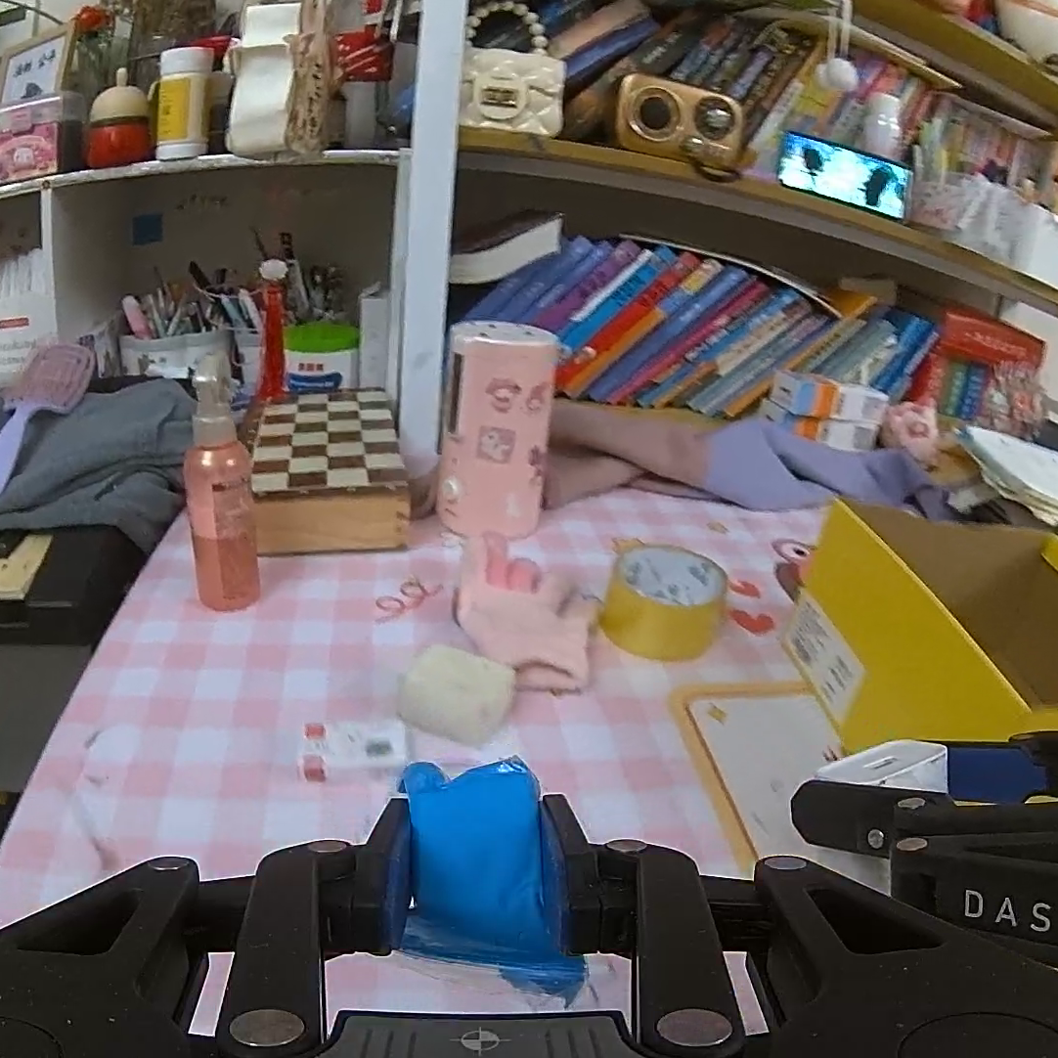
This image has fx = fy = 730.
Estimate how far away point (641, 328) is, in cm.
76.1
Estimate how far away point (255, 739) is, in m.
0.384
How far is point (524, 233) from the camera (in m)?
0.657
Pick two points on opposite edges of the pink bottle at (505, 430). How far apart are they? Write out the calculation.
Actual span ≈ 7.9 cm
Endpoints: (445, 426), (547, 434)
Apparent span = sqrt((547 - 445)^2 + (434 - 426)^2) = 102 px
